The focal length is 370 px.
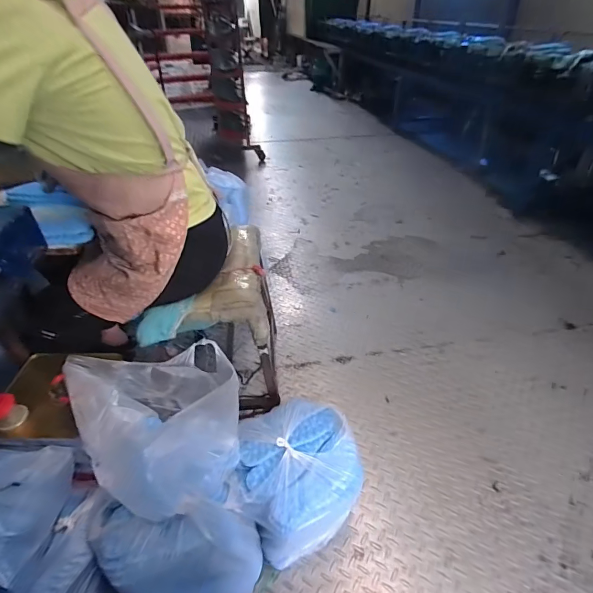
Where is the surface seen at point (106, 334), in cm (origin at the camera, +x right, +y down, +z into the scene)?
(-58.1, 11.8, 113.7)

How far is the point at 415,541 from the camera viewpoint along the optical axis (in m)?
0.927

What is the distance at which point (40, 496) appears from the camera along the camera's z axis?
2.415 feet

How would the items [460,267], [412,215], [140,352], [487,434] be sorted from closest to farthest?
[487,434]
[140,352]
[460,267]
[412,215]

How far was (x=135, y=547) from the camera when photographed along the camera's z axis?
0.739 meters

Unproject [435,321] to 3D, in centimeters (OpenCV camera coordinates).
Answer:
(58.6, 10.3, 155.9)

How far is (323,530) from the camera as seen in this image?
0.907 m

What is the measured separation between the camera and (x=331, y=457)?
0.856 metres

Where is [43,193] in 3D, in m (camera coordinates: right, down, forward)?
(-0.705, -0.286, 1.035)

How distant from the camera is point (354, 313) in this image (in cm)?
162.6

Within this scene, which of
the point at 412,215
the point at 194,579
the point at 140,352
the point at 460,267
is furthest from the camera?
the point at 412,215

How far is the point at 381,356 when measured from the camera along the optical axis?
1.410 meters

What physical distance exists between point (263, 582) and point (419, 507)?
1.424ft

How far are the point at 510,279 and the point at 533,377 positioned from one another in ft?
2.077

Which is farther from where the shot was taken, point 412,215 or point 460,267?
point 412,215

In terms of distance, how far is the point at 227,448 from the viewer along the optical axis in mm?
832

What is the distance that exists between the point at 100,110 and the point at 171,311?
0.419 m

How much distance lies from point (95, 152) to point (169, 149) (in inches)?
5.12

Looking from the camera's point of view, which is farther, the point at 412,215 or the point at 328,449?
the point at 412,215

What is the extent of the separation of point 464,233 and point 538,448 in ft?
4.310

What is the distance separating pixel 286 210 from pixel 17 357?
5.941 feet

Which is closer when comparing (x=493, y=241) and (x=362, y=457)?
(x=362, y=457)

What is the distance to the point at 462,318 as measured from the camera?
1.578m
